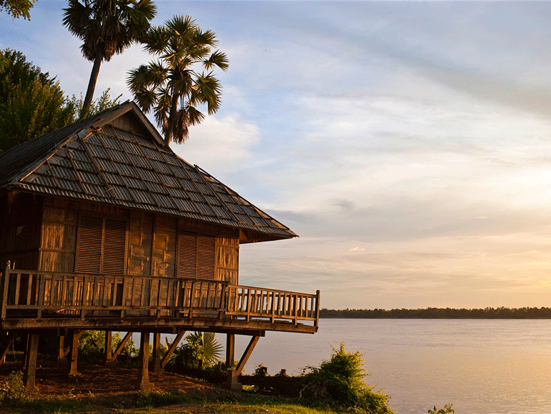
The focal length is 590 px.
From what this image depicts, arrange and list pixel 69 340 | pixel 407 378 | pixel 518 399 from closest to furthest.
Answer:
pixel 69 340 → pixel 518 399 → pixel 407 378

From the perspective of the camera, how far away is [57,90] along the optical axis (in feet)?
114

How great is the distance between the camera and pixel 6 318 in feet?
46.4

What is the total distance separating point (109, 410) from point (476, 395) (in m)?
29.1

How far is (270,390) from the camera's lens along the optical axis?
21145 millimetres

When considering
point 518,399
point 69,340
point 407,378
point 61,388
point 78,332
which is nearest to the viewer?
point 61,388

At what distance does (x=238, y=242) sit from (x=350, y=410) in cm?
695

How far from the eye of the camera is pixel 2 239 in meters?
17.8

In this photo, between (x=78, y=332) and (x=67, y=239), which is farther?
(x=78, y=332)

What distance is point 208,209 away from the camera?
64.0 feet

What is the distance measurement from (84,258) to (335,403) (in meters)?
9.54

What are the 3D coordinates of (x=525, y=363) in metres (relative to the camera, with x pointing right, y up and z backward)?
(23.88, -14.95, -55.76)

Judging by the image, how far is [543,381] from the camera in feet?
144

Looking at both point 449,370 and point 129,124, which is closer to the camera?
point 129,124

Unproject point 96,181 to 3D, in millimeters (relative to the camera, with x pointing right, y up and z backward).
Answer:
(-5133, 721, -16964)

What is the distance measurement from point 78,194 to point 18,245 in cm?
270

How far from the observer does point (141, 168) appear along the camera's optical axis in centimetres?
1939

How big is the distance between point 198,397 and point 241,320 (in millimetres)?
2649

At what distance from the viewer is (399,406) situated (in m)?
31.4

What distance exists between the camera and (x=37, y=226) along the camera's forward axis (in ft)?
53.2

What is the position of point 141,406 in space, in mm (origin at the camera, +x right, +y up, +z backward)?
(-3632, -5407, -15998)

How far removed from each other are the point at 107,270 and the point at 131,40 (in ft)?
69.3

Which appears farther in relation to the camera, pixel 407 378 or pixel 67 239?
pixel 407 378
